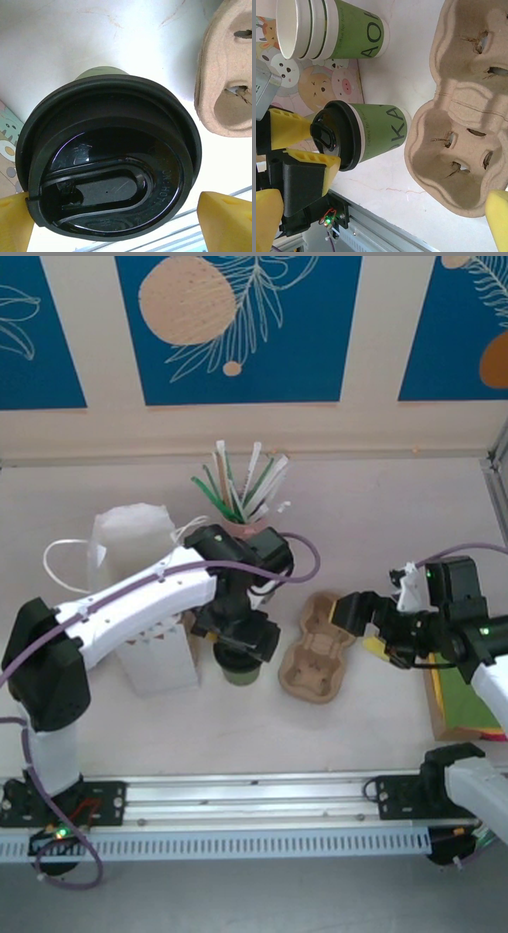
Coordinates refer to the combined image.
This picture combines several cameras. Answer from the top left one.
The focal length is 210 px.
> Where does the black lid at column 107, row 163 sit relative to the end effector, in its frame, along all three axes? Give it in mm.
4 mm to the left / 23 mm up / 2 mm back
